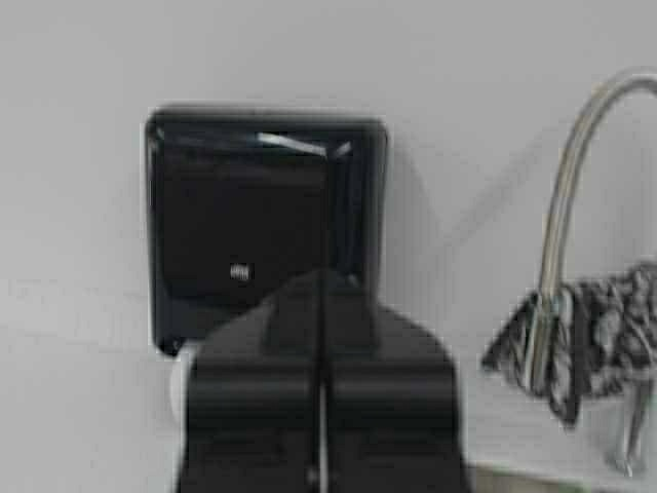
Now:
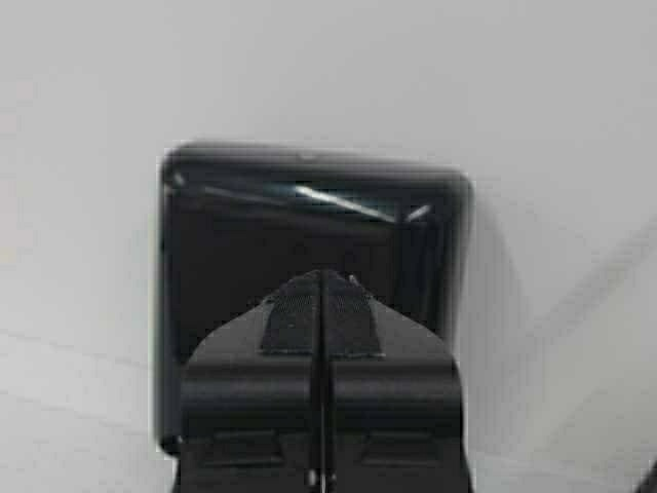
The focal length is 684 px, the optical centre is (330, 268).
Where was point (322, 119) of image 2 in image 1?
[272, 83]
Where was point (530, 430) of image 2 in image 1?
[446, 323]
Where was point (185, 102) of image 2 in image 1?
[160, 74]
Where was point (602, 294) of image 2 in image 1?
[493, 211]
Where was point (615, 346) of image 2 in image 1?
[506, 251]
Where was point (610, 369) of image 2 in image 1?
[503, 269]
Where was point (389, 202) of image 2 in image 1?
[322, 144]
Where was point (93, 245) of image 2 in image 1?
[89, 197]
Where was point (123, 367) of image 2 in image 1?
[120, 297]
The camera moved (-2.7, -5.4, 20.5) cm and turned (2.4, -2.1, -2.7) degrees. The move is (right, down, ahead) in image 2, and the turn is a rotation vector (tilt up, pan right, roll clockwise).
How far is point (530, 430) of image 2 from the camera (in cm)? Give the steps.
Match in image 1: (446, 323)
Lens distortion: small
Corrected for the turn = (446, 323) rotated by (-2.4, 2.1, 2.7) degrees = (469, 358)
Disparity in y = 358 - 430 = -72 px
Pixels from centre = 358 - 268 = 90 px
Depth = (focal length * move down - pixels from centre * move ahead) / disparity = (684 * (-5.4) - 90 * 20.5) / (-72) = (-3693.6 - 1845) / (-72) = -5538.6 / (-72) = 76.9 cm
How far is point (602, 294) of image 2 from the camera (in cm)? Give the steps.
Match in image 1: (493, 211)
Lens distortion: small
Corrected for the turn = (493, 211) rotated by (-2.4, 2.1, 2.7) degrees = (521, 248)
Disparity in x = 521 - 602 = -81 px
Pixels from centre = 521 - 330 = 191 px
Depth = (focal length * move right - pixels from centre * move ahead) / disparity = (684 * (-2.7) - 191 * 20.5) / (-81) = (-1846.8 - 3915.5) / (-81) = -5762.3 / (-81) = 71.1 cm
